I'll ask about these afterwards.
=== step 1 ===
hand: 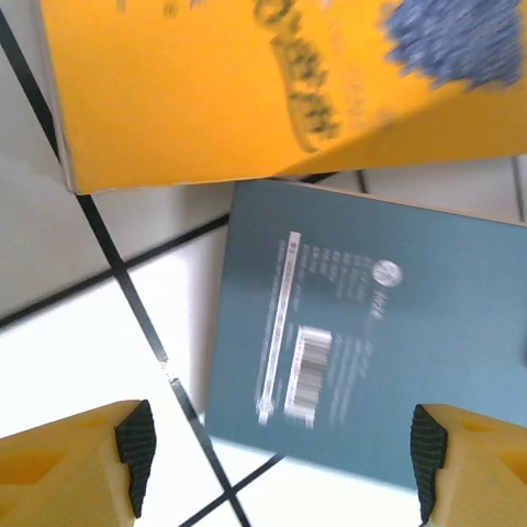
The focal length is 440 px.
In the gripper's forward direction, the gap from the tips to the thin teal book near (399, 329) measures 3.9 centimetres.
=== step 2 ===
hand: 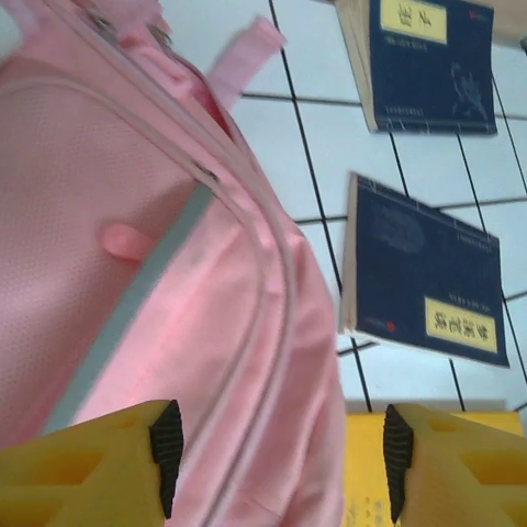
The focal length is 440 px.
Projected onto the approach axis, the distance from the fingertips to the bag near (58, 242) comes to 8.9 centimetres.
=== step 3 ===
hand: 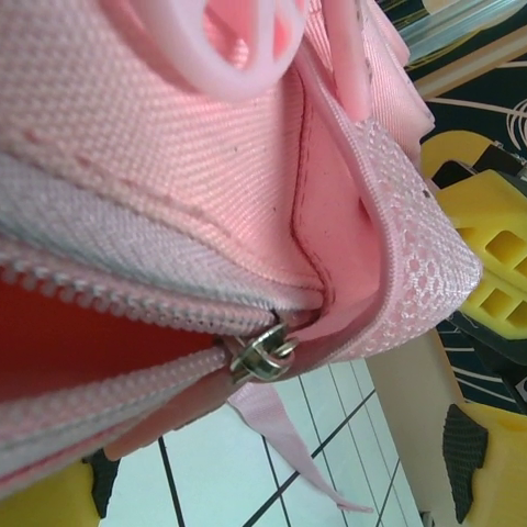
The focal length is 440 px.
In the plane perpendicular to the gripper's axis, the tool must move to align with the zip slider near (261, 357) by 0.3 centimetres left and 3.2 centimetres up.
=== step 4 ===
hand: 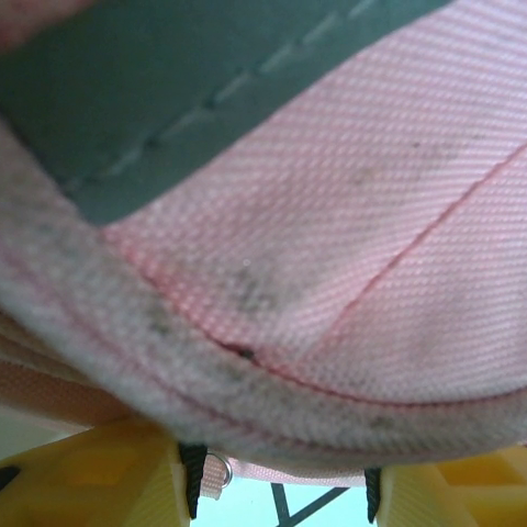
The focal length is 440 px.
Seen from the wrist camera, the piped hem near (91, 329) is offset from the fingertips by 2.3 centimetres left.
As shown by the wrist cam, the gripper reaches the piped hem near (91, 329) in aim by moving up.
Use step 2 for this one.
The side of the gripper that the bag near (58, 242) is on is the left.
